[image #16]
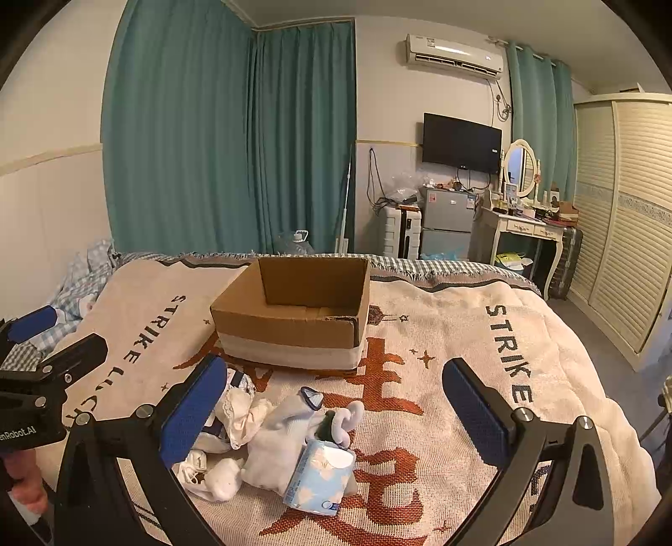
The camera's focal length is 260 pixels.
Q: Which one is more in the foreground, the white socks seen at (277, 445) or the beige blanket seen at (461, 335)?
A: The white socks
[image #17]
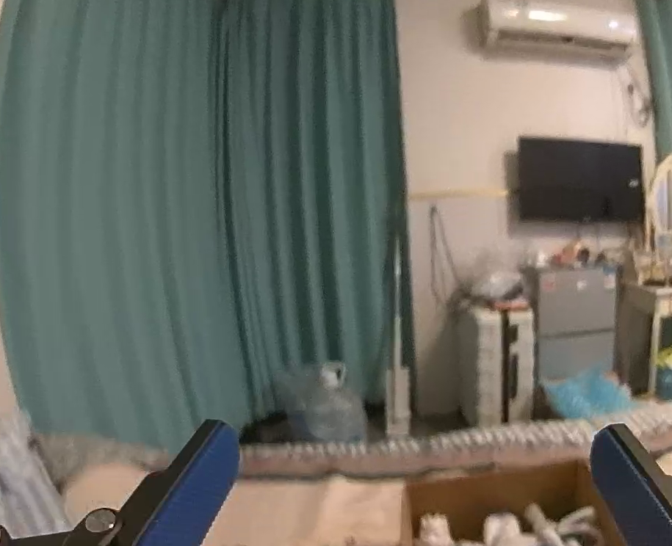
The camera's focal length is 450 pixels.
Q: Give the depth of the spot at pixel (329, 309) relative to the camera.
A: 93.2 inches
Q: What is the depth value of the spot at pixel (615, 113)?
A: 79.4 inches
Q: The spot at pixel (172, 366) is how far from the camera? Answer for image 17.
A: 62.0 inches
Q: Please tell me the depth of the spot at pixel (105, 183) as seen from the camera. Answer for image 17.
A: 48.9 inches
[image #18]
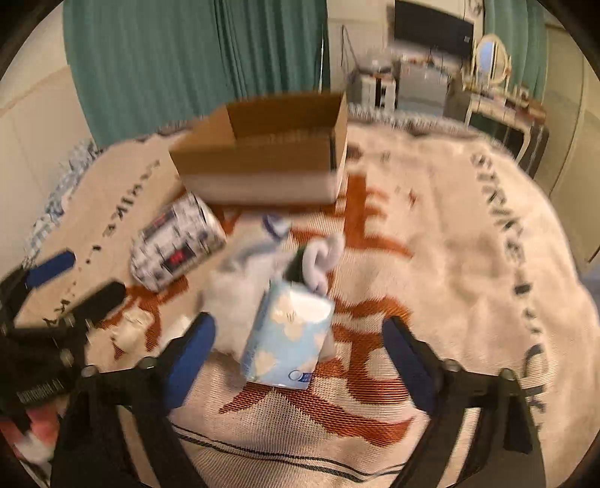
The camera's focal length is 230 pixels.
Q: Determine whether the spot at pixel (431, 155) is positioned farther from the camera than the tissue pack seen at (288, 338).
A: Yes
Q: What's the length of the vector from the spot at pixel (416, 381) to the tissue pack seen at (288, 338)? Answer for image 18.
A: 3.6 inches
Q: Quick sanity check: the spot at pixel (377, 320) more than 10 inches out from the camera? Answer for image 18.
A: No
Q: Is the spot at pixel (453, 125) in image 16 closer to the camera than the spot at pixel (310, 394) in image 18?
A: No
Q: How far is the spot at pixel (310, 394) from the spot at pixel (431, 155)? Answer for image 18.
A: 16.3 inches
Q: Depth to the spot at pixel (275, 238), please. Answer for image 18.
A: 6.6 inches
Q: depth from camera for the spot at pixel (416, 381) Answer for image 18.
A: 2.8 inches
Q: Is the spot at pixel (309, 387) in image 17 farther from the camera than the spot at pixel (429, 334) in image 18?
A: Yes
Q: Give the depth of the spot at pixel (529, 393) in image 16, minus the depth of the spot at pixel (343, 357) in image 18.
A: 3.9 inches
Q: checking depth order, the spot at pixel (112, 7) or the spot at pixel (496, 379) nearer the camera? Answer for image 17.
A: The spot at pixel (112, 7)
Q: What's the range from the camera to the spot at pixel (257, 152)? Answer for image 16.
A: 79.6 inches
